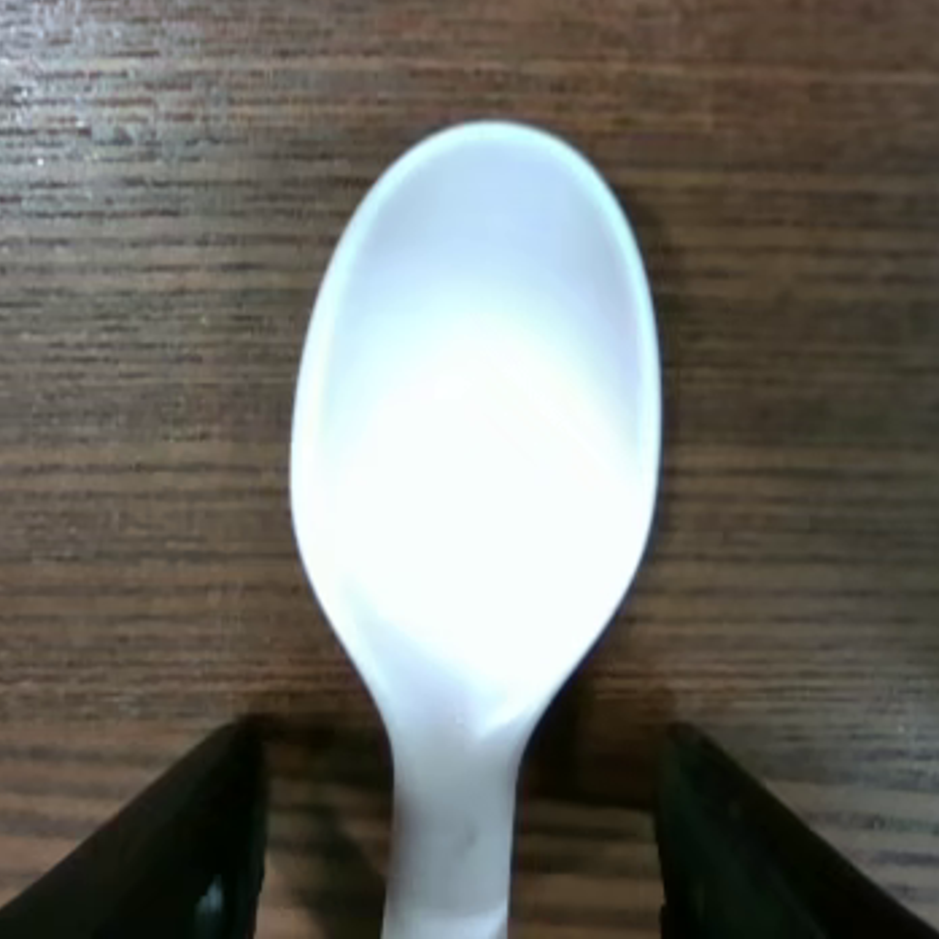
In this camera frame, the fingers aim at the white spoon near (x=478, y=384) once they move up.
